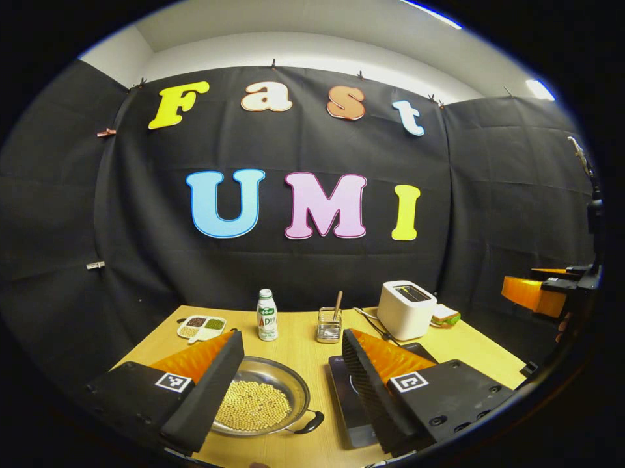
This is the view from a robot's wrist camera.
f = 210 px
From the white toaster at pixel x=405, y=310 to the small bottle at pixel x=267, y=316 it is 42 centimeters.
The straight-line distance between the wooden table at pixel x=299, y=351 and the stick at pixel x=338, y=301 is 23 centimeters.
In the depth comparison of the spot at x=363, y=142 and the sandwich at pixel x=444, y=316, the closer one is the sandwich at pixel x=444, y=316.
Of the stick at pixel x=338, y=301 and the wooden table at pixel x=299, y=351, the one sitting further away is the stick.
